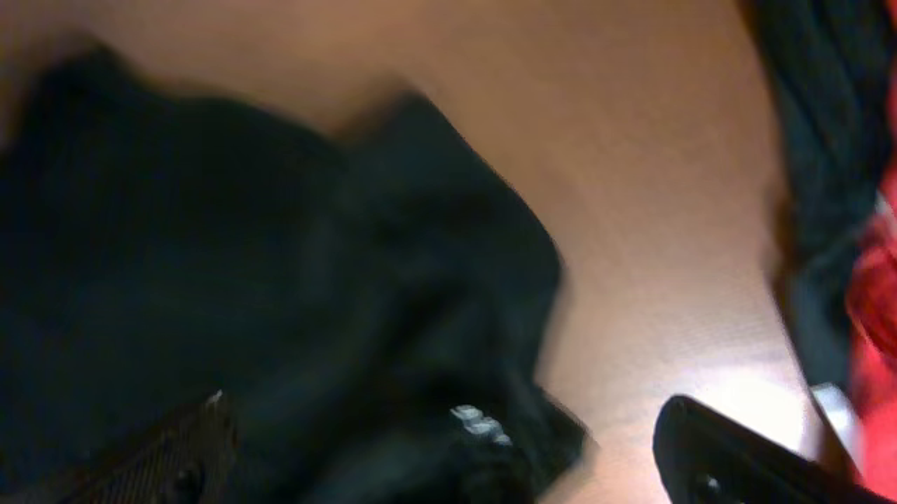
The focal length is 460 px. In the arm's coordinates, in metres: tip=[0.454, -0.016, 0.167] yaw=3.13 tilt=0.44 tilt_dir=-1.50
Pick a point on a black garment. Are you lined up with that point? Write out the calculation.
Black garment: pixel (247, 261)
Spot straight below the gripper: (457, 312)
Error right in the image ≈ -0.126 m
Error up in the image ≈ 0.029 m
Image right, in the arm's axes = (cos(yaw), sin(yaw)) = (cos(3.13), sin(3.13)) = (-1.000, 0.012)
Image up, in the arm's axes = (-sin(yaw), cos(yaw)) = (-0.012, -1.000)
Move = error right × image right + error up × image up = -0.126 × (-1.000, 0.012) + 0.029 × (-0.012, -1.000) = (0.126, -0.031) m
Goal = tip + move = (0.454, -0.016) + (0.126, -0.031) = (0.580, -0.047) m
Length of the move = √(0.126² + (-0.031)²) = 0.130 m
Lined up (within 0.02 m)? 0.130 ≥ 0.02, so no
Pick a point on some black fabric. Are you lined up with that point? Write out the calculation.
Black fabric: pixel (823, 37)
Spot straight below the gripper: (457, 312)
Error right in the image ≈ 0.188 m
Error up in the image ≈ 0.147 m
Image right, in the arm's axes = (cos(yaw), sin(yaw)) = (cos(3.13), sin(3.13)) = (-1.000, 0.012)
Image up, in the arm's axes = (-sin(yaw), cos(yaw)) = (-0.012, -1.000)
Move = error right × image right + error up × image up = 0.188 × (-1.000, 0.012) + 0.147 × (-0.012, -1.000) = (-0.190, -0.145) m
Goal = tip + move = (0.454, -0.016) + (-0.190, -0.145) = (0.264, -0.161) m
Length of the move = √((-0.190)² + (-0.145)²) = 0.239 m
Lined up (within 0.02 m)? 0.239 ≥ 0.02, so no
